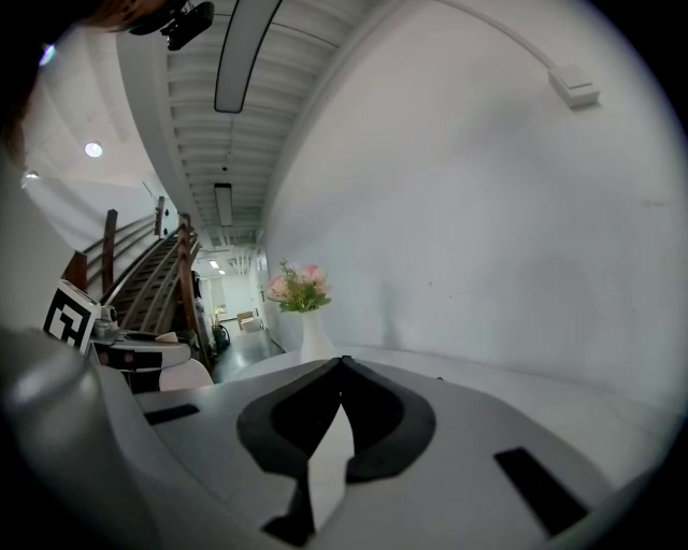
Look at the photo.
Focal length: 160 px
If I'm looking through this camera, how far away is pixel (191, 285)? Roughly is fine.
1.8m
Depth reading at pixel (212, 225)? Roughly is fine.
2.7m
Guess how far pixel (199, 301) is from the lens. Roughly is fine.
2.1m
What distance separates pixel (206, 175) from the camera? Roughly is fine.
1.5m
farther from camera: pixel (221, 251) or pixel (291, 171)?
pixel (221, 251)
